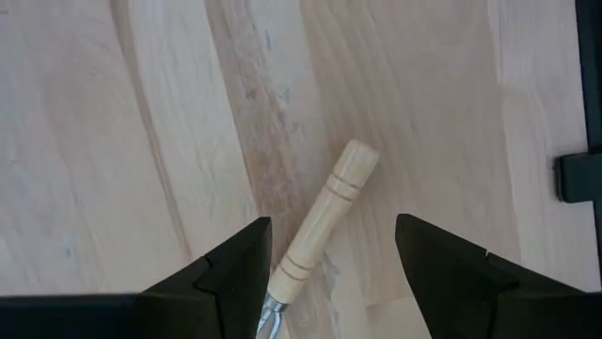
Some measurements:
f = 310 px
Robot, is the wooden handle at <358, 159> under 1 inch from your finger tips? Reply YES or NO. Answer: NO
